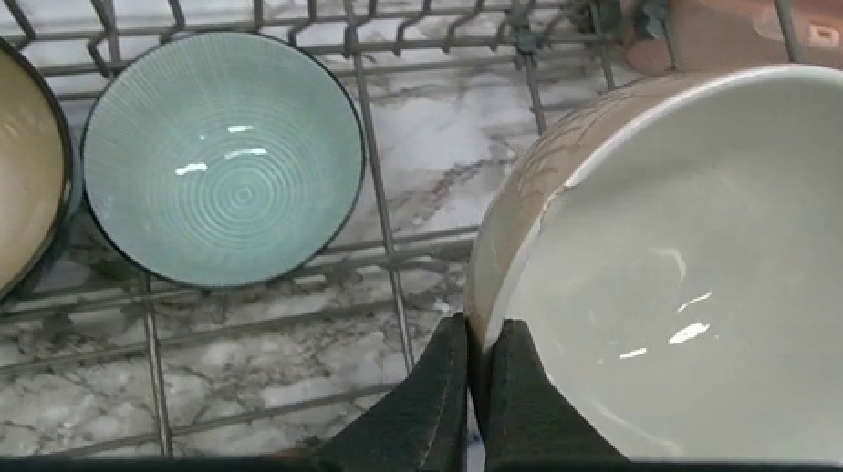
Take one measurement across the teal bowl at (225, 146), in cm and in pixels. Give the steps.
Actual size ~ 11.0 cm
Edge pixels: (223, 33), (223, 287)
Size in the image = 287 - 33 = 254 px
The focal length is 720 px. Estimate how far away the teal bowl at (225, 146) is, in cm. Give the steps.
Depth = focal length * actual size / size in the image = 720 * 11.0 / 254 = 31.2 cm
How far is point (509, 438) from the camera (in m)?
0.09
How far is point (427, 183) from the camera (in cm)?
39.4
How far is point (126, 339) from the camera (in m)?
0.34
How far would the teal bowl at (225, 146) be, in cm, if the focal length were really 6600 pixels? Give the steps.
Depth = focal length * actual size / size in the image = 6600 * 11.0 / 254 = 285.8 cm
